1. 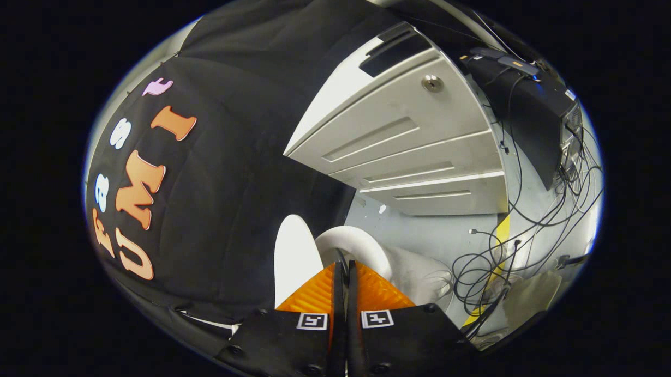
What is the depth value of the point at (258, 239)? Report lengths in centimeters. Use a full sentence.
The point at (258, 239) is at a depth of 107.2 centimeters.
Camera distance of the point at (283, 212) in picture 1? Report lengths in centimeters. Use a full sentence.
The point at (283, 212) in picture 1 has a depth from the camera of 120.7 centimeters.
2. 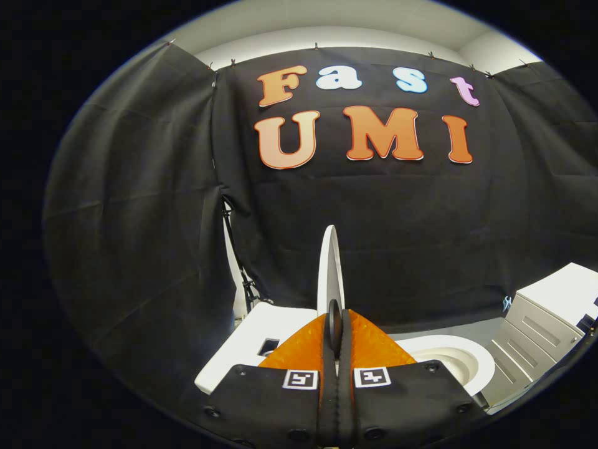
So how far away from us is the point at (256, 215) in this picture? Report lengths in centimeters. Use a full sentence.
In camera coordinates, the point at (256, 215) has a depth of 128.0 centimeters.
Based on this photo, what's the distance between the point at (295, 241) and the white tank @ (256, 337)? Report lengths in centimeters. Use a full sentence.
In the real scene, the point at (295, 241) and the white tank @ (256, 337) are separated by 78.1 centimeters, point to point.
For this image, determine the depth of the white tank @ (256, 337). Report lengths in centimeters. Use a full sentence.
From where the picture was taken, the white tank @ (256, 337) is about 45.5 centimeters away.
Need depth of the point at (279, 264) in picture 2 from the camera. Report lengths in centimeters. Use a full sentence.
The point at (279, 264) in picture 2 is at a depth of 132.1 centimeters.
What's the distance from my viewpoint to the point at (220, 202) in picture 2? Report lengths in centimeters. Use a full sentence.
The picture puts the point at (220, 202) in picture 2 at a depth of 122.1 centimeters.
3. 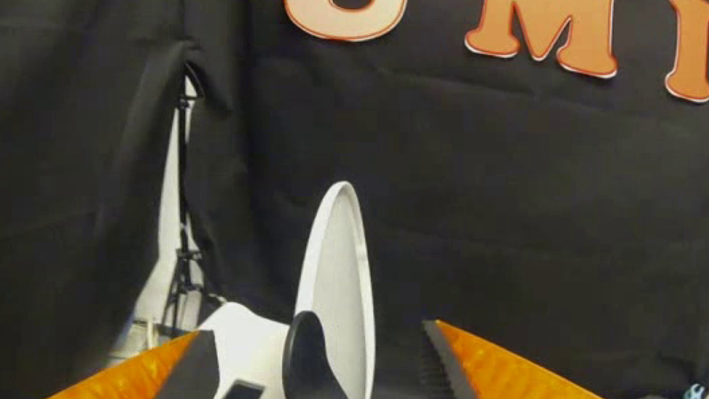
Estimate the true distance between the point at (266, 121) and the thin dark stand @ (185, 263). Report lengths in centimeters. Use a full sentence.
The distance of the point at (266, 121) from the thin dark stand @ (185, 263) is about 71.9 centimeters.
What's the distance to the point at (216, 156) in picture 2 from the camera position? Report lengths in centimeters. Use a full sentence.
The point at (216, 156) in picture 2 lies at roughly 109.2 centimeters from the camera.
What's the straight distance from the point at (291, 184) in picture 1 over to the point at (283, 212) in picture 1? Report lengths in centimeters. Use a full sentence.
As the crow flies, the point at (291, 184) in picture 1 to the point at (283, 212) in picture 1 is 24.0 centimeters.
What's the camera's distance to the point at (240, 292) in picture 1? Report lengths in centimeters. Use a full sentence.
The depth of the point at (240, 292) in picture 1 is 91.7 centimeters.
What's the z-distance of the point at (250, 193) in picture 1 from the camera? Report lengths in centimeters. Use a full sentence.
Along the camera's viewing axis, the point at (250, 193) in picture 1 is 104.1 centimeters out.
